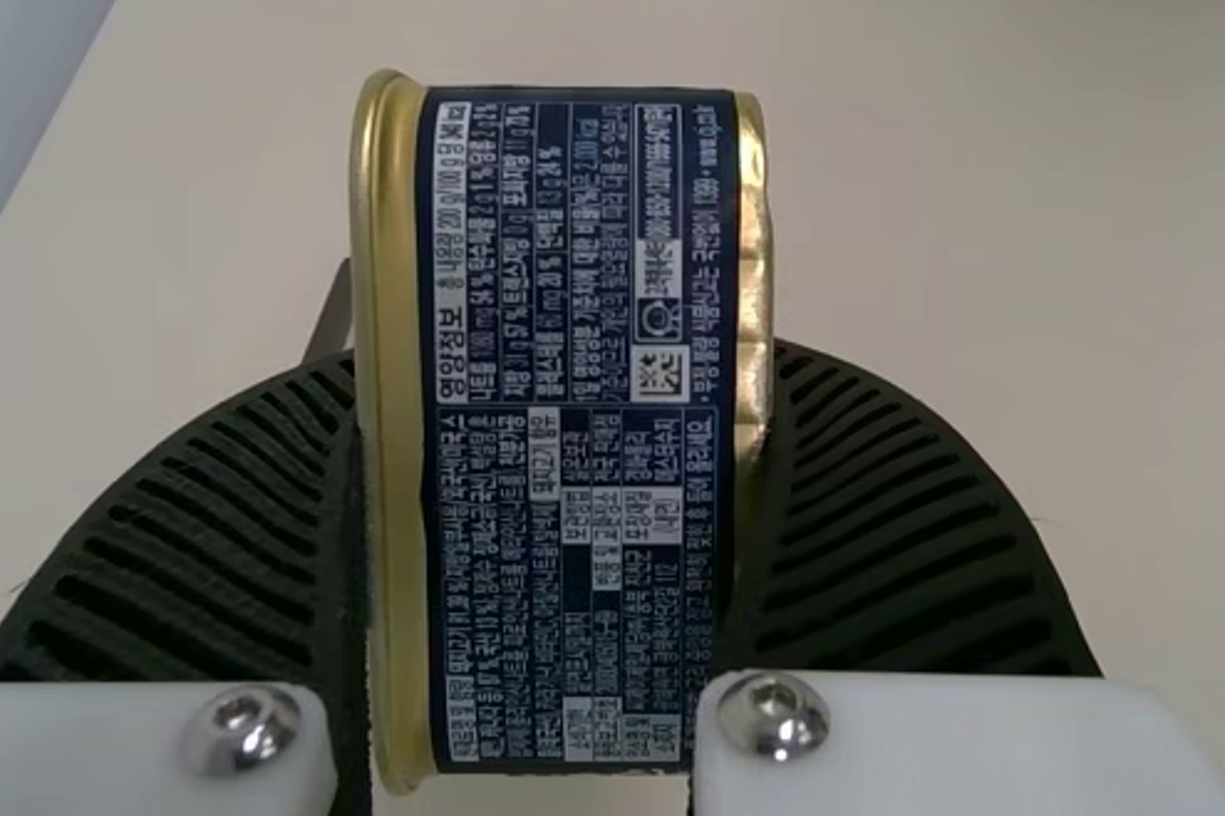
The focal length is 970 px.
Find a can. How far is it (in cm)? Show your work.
Location: (564, 244)
Endpoints: (558, 89), (569, 769)
Size in pixels = √((569 − 558)² + (769 − 89)²) = 680 px
Actual size ≈ 7.9 cm
Distance from the camera = focal length × actual size / size in pixels = 970 × 7.9 / 680 = 11.3 cm
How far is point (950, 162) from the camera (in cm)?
28.0
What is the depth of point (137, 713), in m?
0.067
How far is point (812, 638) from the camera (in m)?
0.082
